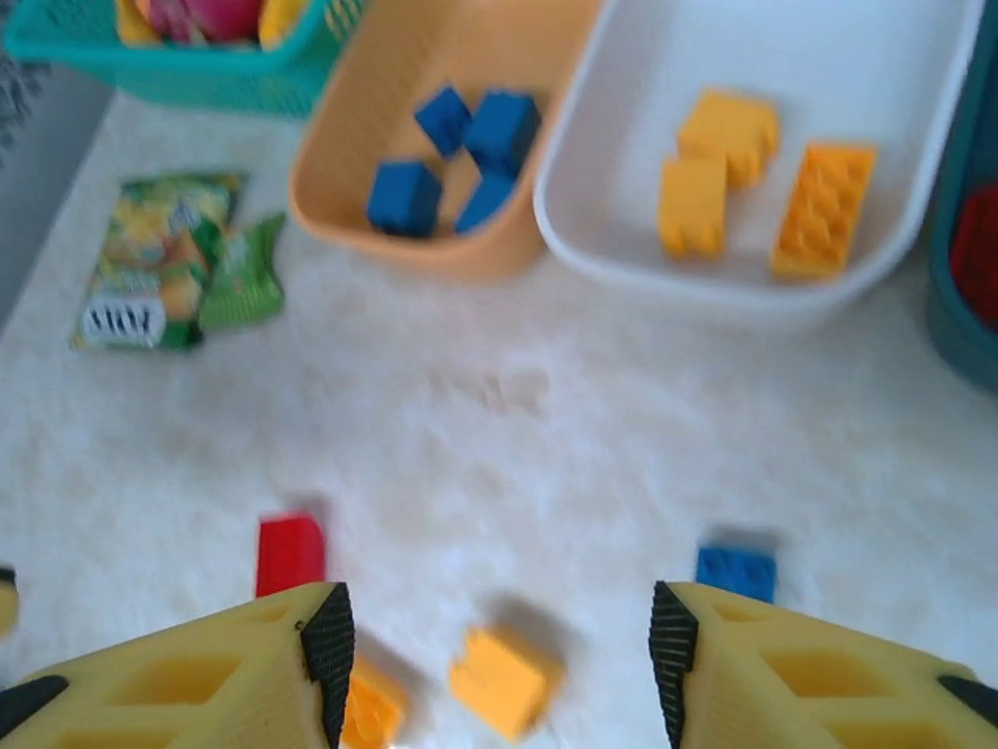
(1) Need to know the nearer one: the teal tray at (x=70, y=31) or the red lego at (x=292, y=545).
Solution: The red lego.
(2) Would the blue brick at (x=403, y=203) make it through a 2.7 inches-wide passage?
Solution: Yep.
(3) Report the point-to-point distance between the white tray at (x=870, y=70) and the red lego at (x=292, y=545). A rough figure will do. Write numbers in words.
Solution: Sixteen inches.
